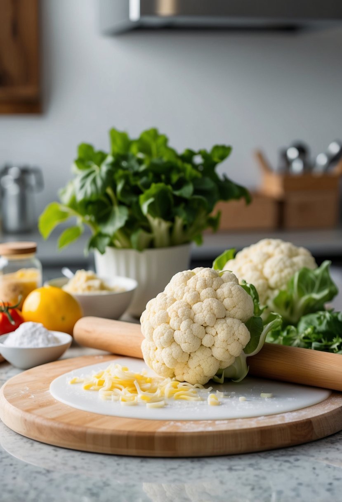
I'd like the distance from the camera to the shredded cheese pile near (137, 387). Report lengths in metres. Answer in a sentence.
Along the camera's viewing axis, the shredded cheese pile near (137, 387) is 1.13 m out.
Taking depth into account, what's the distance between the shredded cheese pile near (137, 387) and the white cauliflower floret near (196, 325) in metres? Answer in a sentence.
A straight line from the shredded cheese pile near (137, 387) to the white cauliflower floret near (196, 325) would be 0.10 m long.
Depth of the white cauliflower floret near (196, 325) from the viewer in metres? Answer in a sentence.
The z-distance from the camera to the white cauliflower floret near (196, 325) is 1.15 m.
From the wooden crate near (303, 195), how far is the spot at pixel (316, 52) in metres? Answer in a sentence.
Measured in 3D, the distance from the wooden crate near (303, 195) to the spot at pixel (316, 52) is 0.43 m.
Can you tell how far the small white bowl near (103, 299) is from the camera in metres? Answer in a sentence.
The z-distance from the camera to the small white bowl near (103, 299) is 1.41 m.
